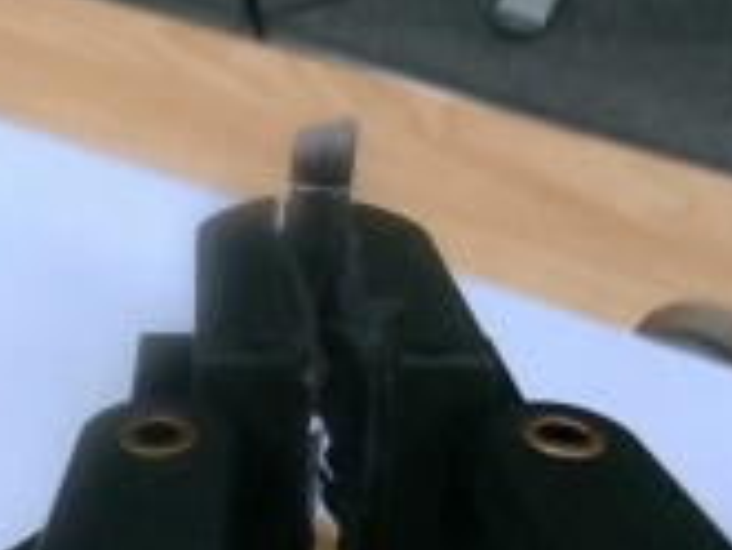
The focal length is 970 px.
Question: Can you tell me whether the surface at 64,24 or the surface at 703,485 is closer to the camera? Format: JSON
Answer: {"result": "surface at 703,485"}

Question: Camera-to-surface at 370,512 range in inches? Format: JSON
Answer: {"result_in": 3}

Question: Roughly how far is the surface at 530,379 from the surface at 703,485 in the actual scene in inches? Format: JSON
Answer: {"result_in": 2}

Question: i need the depth for the surface at 476,188
Answer in inches. Format: JSON
Answer: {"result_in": 14}

Question: The surface at 725,15 and the surface at 530,379: which one is nearer to the camera? Format: JSON
Answer: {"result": "surface at 530,379"}

